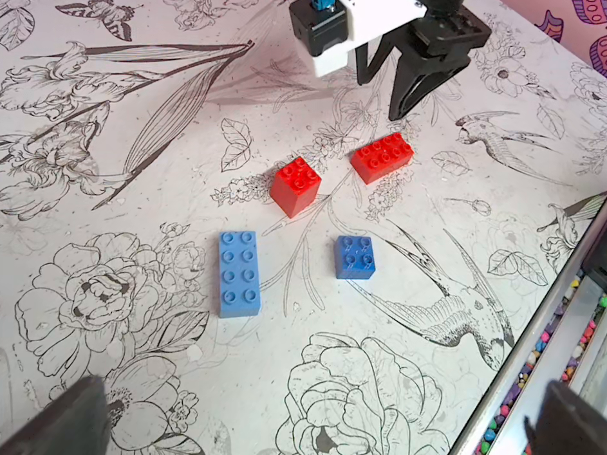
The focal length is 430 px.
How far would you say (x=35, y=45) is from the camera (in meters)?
0.459

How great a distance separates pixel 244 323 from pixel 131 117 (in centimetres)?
22.9

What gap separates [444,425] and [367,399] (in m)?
0.064

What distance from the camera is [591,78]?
2.085 ft

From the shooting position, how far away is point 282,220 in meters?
0.421

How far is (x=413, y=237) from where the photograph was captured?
44.0 centimetres

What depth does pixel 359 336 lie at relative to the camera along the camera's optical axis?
386 millimetres

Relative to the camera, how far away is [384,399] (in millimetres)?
366

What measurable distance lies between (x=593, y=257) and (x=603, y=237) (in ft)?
0.112

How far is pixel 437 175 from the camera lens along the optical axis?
0.484 metres

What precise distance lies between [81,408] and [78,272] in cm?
30.4

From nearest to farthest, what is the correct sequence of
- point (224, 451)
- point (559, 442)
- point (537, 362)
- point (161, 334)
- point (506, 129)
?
point (559, 442) → point (224, 451) → point (161, 334) → point (537, 362) → point (506, 129)

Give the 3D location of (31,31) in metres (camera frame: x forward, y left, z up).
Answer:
(0.465, 0.298, 0.203)

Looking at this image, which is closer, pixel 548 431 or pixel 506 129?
pixel 548 431

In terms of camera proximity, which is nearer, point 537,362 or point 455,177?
point 537,362

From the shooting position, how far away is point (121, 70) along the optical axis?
0.466 m

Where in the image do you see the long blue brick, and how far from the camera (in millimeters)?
[238, 274], 368 millimeters

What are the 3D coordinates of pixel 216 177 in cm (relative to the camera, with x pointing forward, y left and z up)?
(42.8, 8.5, 4.8)
